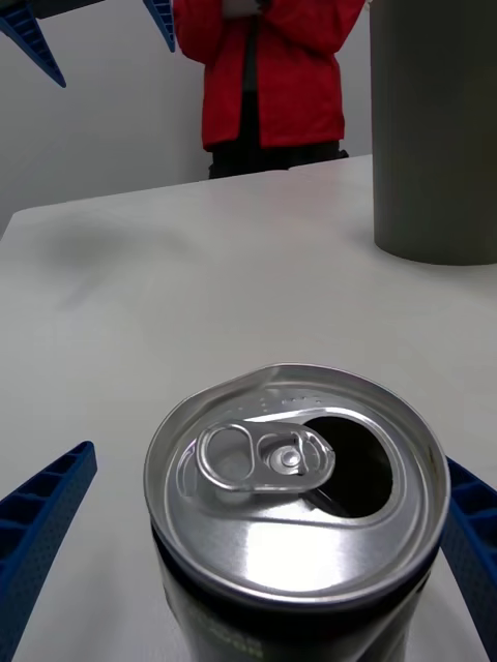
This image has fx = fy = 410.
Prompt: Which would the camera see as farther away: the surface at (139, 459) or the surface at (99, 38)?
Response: The surface at (99, 38)

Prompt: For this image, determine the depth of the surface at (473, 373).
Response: 250 mm

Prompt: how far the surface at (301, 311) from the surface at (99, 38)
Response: 1039 mm

